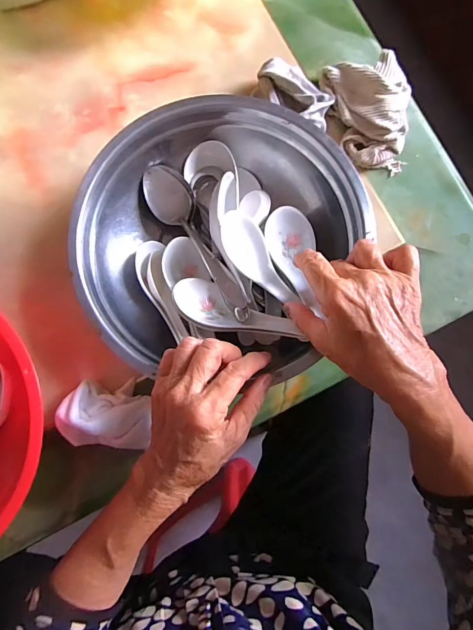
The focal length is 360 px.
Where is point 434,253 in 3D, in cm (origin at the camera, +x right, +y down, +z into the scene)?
(21.2, -6.6, 39.1)

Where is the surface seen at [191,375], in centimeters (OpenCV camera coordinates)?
(-3.3, 4.4, 26.7)

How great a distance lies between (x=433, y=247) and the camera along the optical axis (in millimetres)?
389

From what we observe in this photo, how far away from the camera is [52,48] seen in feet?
1.355

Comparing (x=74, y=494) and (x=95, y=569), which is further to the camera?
(x=74, y=494)

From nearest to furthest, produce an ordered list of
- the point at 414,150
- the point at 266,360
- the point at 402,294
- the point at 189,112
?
the point at 402,294 → the point at 266,360 → the point at 189,112 → the point at 414,150

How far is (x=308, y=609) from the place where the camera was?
0.949ft

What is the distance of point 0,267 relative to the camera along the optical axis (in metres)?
0.391

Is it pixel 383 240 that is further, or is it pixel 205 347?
pixel 383 240

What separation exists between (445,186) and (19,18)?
0.514 m

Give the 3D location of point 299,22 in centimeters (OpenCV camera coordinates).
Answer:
(7.1, -33.2, 41.3)

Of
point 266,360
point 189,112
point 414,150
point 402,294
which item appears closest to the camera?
point 402,294

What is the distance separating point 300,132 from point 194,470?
301 millimetres

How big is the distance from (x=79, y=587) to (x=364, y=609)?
1.203 ft

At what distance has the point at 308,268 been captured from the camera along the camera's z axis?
10.95 inches

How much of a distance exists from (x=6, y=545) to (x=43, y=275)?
270 mm

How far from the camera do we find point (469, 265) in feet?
1.276

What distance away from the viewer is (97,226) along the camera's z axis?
33.8 cm

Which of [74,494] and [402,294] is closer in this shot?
[402,294]

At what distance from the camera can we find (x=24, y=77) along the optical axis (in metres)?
0.410

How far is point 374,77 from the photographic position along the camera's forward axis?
36.6cm

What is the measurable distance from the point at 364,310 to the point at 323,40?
34.6 centimetres

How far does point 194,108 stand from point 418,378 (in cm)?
30.0
